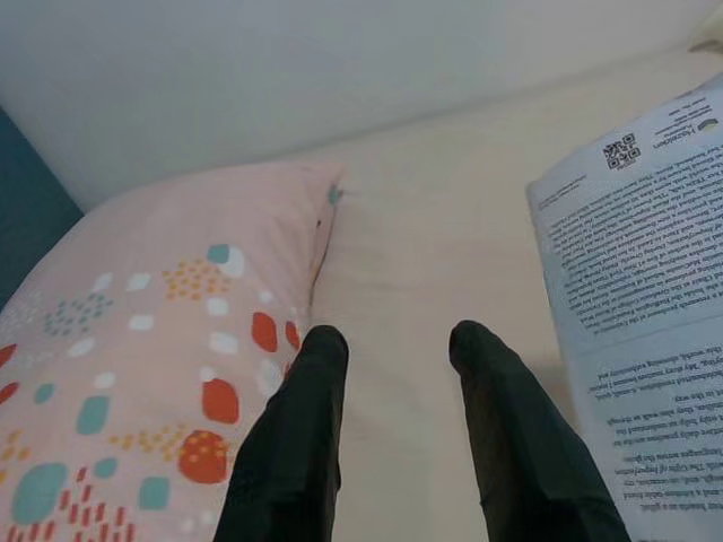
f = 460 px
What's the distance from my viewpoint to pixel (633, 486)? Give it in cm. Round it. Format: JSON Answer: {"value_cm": 17}
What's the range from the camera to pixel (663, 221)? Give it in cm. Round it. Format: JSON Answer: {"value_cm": 20}
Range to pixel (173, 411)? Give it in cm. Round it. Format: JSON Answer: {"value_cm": 28}
